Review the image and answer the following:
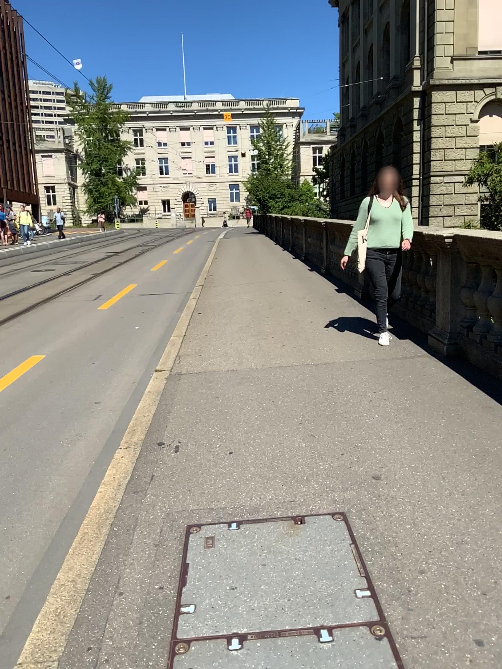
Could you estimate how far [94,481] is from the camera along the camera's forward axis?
3.09 m

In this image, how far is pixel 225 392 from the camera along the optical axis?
439cm

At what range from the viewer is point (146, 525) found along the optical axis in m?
2.56

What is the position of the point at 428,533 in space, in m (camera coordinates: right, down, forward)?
(0.75, 0.85, 2.36)

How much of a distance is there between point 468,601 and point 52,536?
1.85m

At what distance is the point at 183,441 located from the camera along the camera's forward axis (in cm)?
349

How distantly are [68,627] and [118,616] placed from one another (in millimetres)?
171

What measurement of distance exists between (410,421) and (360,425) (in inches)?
13.0

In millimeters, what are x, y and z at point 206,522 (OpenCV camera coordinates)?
(-207, 866, 2535)

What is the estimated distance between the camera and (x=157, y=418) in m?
3.92

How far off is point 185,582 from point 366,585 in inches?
26.9

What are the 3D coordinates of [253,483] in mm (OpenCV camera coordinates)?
(8, 780, 2875)

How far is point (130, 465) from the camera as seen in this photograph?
10.6 ft

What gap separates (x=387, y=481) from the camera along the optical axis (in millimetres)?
2809

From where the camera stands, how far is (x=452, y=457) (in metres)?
3.04

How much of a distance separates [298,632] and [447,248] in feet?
12.2

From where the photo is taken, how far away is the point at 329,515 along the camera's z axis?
2533 mm

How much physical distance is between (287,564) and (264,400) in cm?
199
